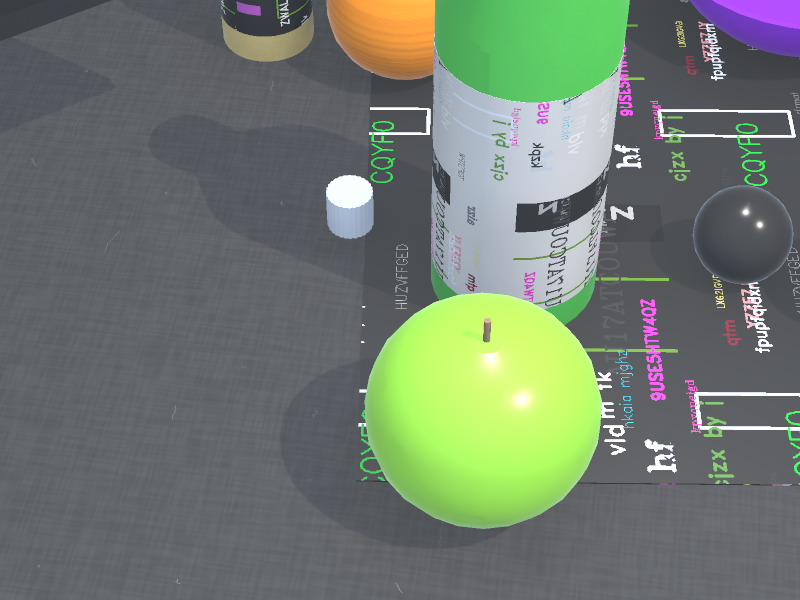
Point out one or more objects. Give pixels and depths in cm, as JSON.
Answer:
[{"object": "cap", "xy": [349, 206], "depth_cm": 69.7}]

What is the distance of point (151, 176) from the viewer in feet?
2.416

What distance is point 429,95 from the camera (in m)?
0.769

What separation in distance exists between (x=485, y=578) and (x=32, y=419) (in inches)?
7.31

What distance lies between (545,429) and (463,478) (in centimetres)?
3.2

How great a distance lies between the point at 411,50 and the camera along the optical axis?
738 millimetres

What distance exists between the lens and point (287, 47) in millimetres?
783

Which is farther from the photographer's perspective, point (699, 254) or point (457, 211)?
point (699, 254)

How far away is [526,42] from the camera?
564 millimetres

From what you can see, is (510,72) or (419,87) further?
(419,87)

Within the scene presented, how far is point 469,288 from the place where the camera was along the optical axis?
66.1 centimetres

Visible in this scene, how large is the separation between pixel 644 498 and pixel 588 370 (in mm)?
66

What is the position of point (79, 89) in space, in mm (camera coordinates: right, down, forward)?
(-147, -96, 774)

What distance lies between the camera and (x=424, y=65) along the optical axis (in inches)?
29.43

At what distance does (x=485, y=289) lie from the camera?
657 mm

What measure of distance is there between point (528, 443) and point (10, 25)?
0.791 feet

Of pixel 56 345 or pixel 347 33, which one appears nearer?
pixel 56 345

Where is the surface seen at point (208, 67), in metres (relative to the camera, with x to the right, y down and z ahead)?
(-0.089, -0.108, 0.784)
